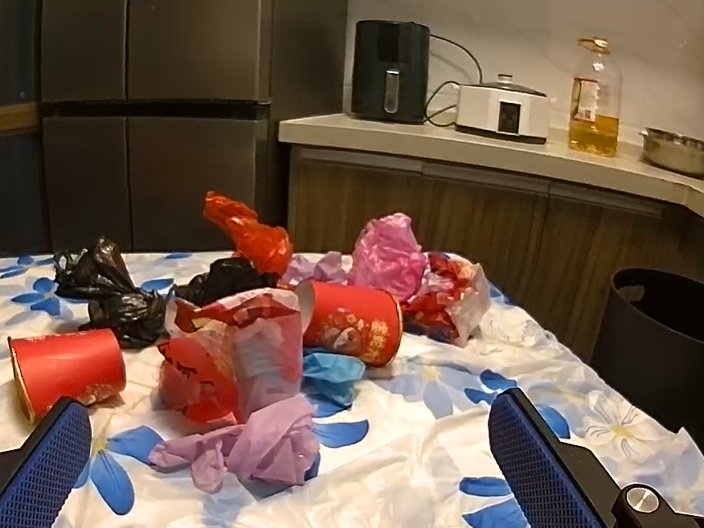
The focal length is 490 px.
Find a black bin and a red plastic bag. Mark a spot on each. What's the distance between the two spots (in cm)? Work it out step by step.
Black bin: pixel (678, 345), depth ≈ 35.6 cm
Red plastic bag: pixel (263, 243), depth ≈ 51.8 cm
Difference across the image ≈ 41.3 cm
Depth difference = 51.8 − 35.6 = 16.2 cm
Total distance = √(difference across the image² + depth difference²) = √(41.3² + 16.2²) = 44.4 cm
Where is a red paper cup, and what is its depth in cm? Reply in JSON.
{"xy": [57, 367], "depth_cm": 31.8}
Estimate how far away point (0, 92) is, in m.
1.188
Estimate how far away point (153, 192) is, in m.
1.180
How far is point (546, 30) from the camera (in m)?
1.292
